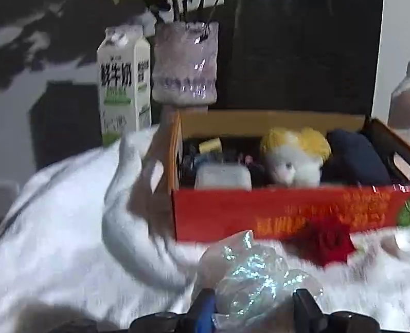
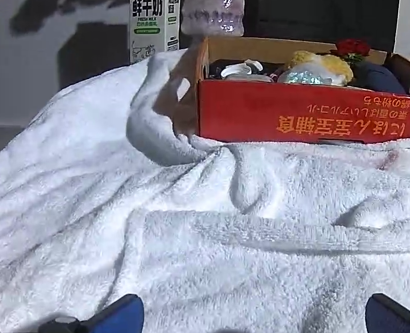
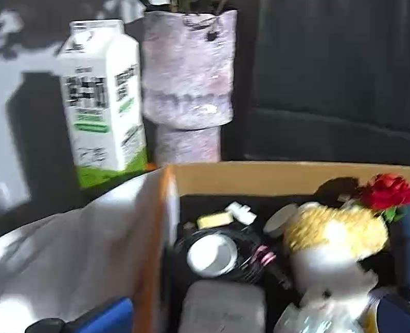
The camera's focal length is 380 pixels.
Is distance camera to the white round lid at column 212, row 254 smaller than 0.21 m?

no

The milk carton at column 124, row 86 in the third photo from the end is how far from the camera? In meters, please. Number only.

0.627

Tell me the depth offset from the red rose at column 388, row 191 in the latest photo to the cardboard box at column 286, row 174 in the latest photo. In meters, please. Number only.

0.060

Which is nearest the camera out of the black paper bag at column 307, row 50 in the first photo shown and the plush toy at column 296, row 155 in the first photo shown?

plush toy

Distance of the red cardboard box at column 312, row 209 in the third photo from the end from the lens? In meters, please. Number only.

0.390

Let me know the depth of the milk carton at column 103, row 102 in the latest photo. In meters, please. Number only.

0.436

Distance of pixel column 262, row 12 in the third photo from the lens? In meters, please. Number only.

0.402

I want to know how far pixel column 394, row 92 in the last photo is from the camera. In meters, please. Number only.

0.403

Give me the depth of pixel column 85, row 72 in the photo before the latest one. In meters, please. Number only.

0.899

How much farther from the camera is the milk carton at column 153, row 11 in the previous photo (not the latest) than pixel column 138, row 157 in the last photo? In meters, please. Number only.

0.113

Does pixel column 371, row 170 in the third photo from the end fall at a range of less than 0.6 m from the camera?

yes

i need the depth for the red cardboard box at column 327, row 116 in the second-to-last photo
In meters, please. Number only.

0.401

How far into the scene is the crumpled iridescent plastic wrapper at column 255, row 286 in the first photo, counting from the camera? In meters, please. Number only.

0.140

